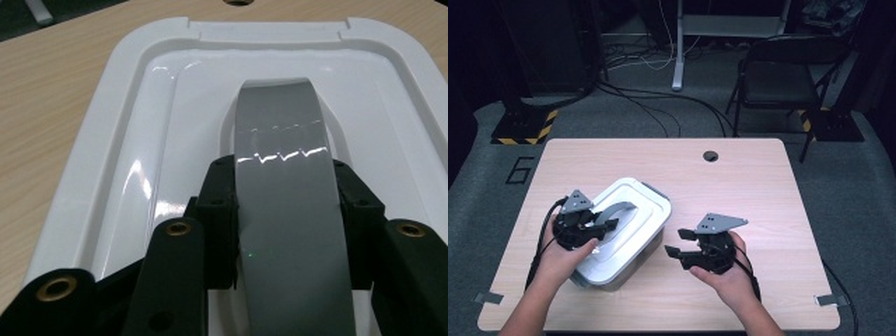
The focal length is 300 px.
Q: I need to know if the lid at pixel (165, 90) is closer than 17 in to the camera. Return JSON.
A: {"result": true}
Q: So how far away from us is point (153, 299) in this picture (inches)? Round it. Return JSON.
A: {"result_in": 2}
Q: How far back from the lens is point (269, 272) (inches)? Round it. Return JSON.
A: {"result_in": 3}
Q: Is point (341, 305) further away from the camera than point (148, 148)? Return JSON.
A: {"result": false}
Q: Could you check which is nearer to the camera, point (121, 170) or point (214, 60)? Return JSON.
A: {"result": "point (121, 170)"}
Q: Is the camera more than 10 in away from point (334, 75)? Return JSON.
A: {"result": false}
